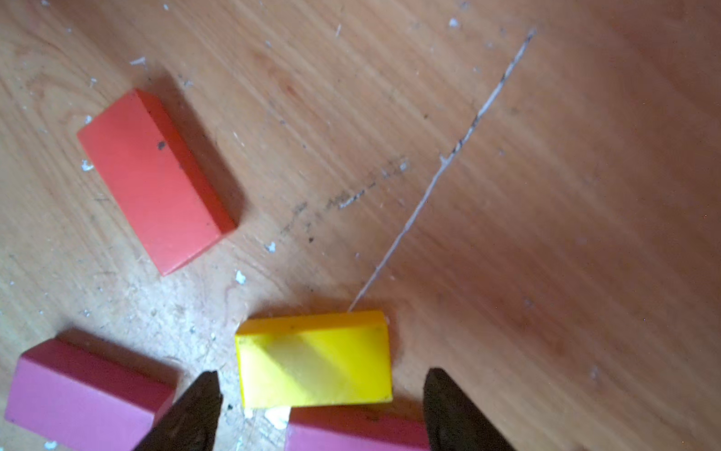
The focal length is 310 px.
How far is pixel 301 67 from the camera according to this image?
122mm

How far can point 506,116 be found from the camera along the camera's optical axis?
0.419ft

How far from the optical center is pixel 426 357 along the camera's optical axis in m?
0.135

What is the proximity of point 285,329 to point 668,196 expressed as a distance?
0.507 ft

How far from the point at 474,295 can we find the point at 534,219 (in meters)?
0.037

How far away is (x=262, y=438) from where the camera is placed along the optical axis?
135mm

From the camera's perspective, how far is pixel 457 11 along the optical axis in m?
0.123

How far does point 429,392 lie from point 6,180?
0.642ft

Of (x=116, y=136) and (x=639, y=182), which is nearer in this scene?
(x=116, y=136)

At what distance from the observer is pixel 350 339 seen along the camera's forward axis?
0.384ft

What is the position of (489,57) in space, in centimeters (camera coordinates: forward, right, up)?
(12.5, 5.0, 6.2)

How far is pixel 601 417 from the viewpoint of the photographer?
13.9 centimetres

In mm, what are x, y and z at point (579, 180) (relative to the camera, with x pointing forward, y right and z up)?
(131, 85, 17)

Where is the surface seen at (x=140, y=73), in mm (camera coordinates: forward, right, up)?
(119, -95, 61)

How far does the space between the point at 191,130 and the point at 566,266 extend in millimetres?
162

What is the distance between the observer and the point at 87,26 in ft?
0.383

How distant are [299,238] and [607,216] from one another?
122mm

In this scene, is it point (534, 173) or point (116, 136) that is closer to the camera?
point (116, 136)

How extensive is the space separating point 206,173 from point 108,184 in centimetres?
3.6

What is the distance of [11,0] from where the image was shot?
0.114 meters
